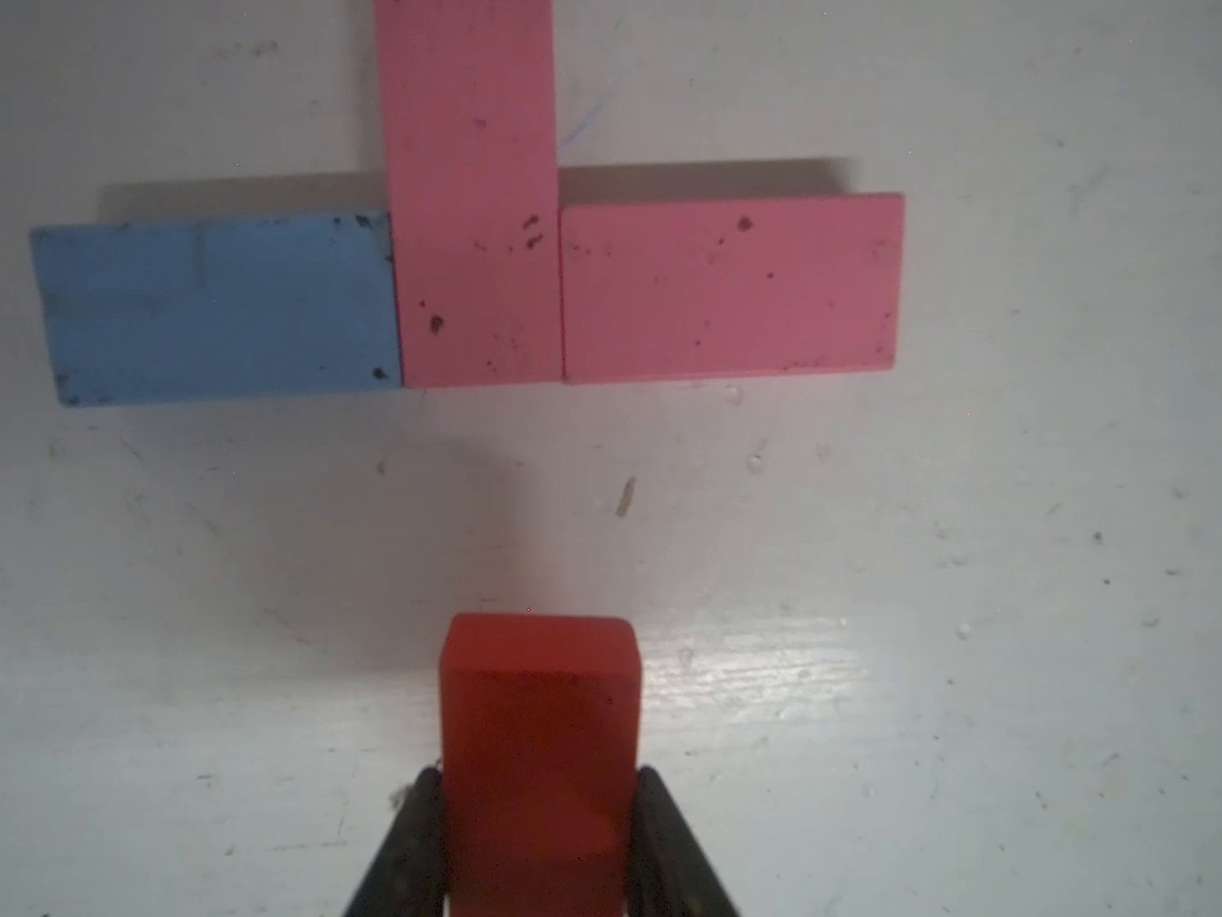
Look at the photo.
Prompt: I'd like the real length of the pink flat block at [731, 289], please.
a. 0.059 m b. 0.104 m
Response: a

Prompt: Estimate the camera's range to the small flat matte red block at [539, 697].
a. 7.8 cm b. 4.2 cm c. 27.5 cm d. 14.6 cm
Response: a

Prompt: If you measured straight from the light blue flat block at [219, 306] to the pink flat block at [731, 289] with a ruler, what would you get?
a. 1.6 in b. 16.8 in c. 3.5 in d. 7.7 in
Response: c

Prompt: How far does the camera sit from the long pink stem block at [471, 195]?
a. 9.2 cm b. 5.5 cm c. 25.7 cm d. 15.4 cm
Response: a

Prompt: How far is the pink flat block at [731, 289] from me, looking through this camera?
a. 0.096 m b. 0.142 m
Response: a

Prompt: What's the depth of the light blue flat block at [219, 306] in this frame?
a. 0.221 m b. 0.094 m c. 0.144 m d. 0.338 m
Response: b

